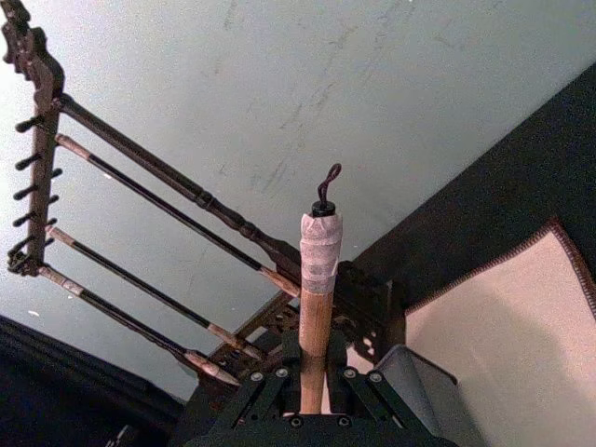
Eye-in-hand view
<question>need distance the spot at pixel (276, 74) to the brush handle at (317, 308)
(Unit: inches) No need to be exact. Say it as you would aloud.</question>
<answer>Twelve inches</answer>
<question>Find the distance between the spot at pixel (51, 107) and the spot at pixel (417, 133). (Unit: inches) No need to be exact. Say it as you would aloud.</question>
<answer>Thirteen inches</answer>
<question>Please tell me the depth of the spot at pixel (548, 360) as seen from the camera. (Unit: inches) No need to be exact. Say it as you would aloud.</question>
<answer>Eight inches</answer>
